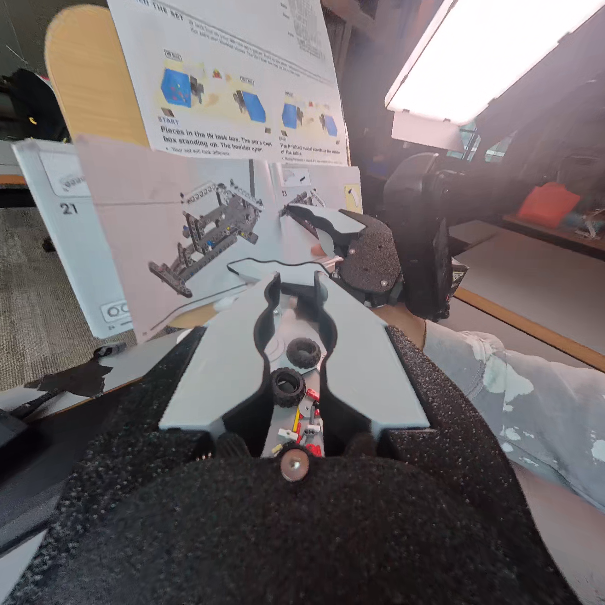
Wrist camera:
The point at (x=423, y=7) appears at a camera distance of 218.4 centimeters.
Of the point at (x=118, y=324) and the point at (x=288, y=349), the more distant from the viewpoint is the point at (x=288, y=349).
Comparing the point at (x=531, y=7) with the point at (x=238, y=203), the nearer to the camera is the point at (x=238, y=203).
